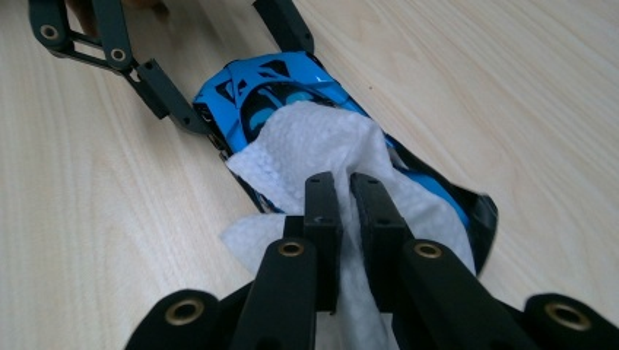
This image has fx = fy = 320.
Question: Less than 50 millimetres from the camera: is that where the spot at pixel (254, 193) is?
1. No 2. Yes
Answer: 1.

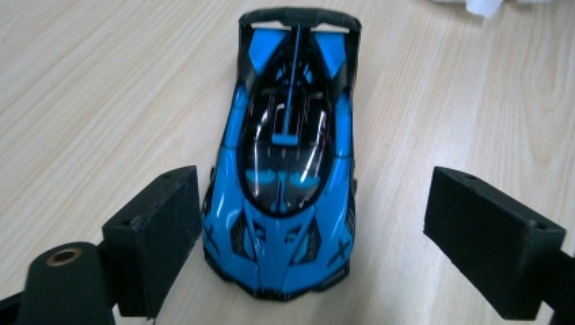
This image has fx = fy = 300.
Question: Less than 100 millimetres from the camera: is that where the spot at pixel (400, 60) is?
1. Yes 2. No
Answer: 2.

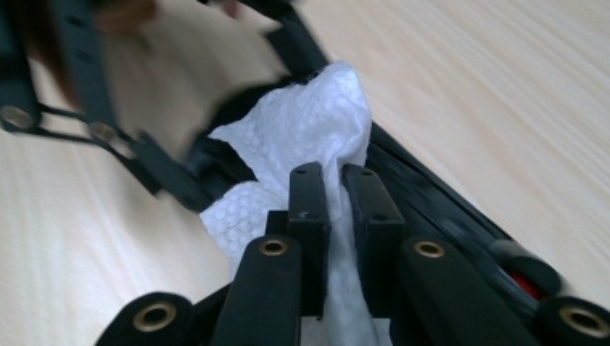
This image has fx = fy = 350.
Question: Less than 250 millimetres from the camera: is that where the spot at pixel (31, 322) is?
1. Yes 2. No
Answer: 1.

